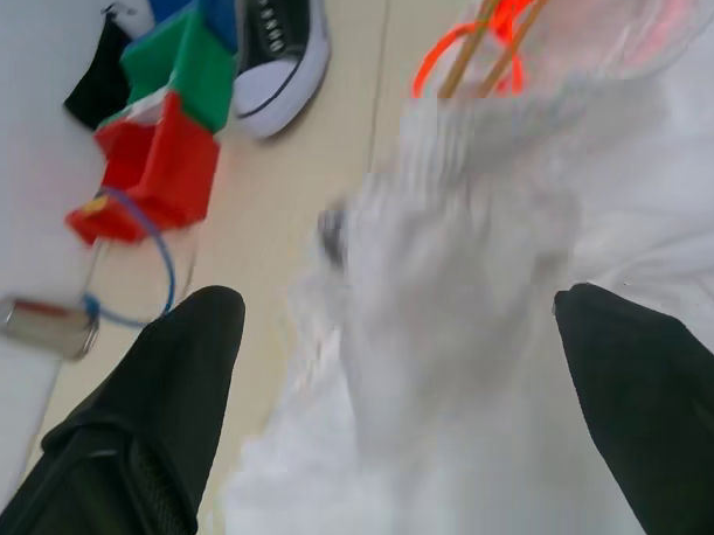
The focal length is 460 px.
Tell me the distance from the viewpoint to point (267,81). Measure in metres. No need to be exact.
approx. 0.43 metres
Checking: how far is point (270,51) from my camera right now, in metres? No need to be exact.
approx. 0.44 metres
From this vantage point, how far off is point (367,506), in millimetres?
approx. 250 millimetres
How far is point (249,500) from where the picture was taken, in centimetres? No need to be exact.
approx. 30 centimetres
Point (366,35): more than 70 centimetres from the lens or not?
no
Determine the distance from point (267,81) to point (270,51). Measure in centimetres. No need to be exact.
approx. 3 centimetres
